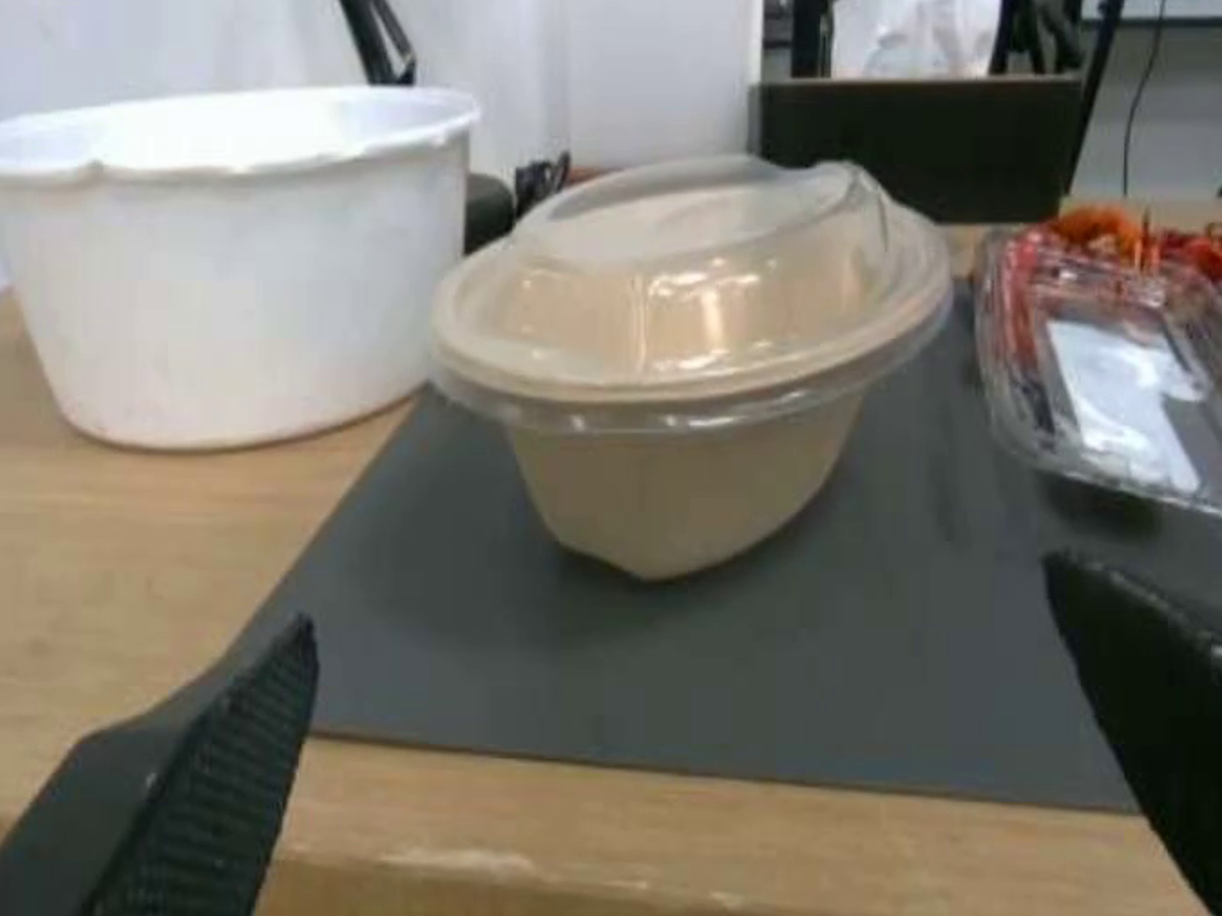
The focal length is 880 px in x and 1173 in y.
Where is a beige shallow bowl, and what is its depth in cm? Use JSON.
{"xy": [677, 333], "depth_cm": 23.0}
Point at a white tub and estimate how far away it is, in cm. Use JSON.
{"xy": [225, 261], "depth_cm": 33.1}
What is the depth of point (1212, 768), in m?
0.086
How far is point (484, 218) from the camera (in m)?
0.636
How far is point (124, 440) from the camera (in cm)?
36.9
